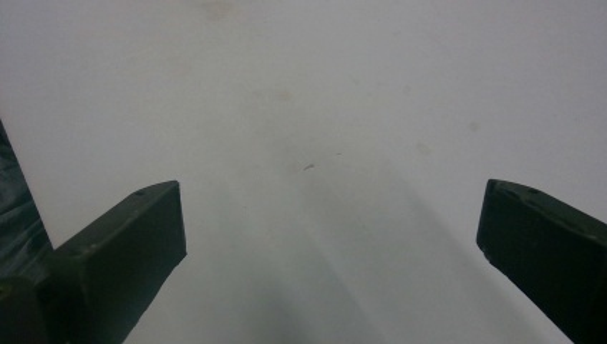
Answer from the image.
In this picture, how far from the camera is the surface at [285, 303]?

13.2 centimetres

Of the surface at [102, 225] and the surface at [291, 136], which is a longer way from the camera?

the surface at [291, 136]

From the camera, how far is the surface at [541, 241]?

7.4 centimetres

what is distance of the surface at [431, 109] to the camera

19.4 centimetres

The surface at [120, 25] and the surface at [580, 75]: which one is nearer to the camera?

the surface at [120, 25]

